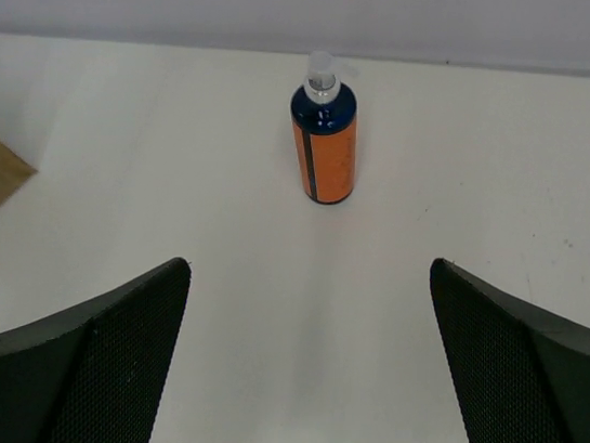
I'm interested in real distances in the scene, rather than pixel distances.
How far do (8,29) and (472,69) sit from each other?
0.67 meters

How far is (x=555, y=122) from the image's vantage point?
47.2cm

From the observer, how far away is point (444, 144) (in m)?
0.47

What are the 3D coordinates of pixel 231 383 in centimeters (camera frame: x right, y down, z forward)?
(-5.8, 14.8, 38.9)

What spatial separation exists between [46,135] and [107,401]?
545 mm

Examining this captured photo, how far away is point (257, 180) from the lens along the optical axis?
0.48 metres

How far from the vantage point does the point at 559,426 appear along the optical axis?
2.66 inches

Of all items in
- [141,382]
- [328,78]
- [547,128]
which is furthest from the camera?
[547,128]

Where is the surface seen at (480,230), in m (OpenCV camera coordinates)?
(0.190, 0.009, 0.426)

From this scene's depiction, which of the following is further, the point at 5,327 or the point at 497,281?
the point at 5,327

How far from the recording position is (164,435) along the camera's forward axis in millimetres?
377

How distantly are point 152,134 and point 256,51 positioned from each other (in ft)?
0.59

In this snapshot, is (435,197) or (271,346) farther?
(435,197)

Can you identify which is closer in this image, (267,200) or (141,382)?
(141,382)

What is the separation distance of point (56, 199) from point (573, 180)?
57.9cm

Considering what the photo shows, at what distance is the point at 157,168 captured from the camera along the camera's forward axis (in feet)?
1.65

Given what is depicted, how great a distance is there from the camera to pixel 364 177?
468mm

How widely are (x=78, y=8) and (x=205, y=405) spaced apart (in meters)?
0.54

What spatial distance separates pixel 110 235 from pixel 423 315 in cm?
33.9

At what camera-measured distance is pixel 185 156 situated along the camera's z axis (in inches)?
19.89

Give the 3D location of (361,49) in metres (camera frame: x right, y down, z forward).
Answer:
(0.088, -0.228, 0.554)

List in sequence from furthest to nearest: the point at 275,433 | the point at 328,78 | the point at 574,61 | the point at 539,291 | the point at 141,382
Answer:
the point at 574,61, the point at 539,291, the point at 275,433, the point at 328,78, the point at 141,382

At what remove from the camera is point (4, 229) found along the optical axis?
49.0 cm
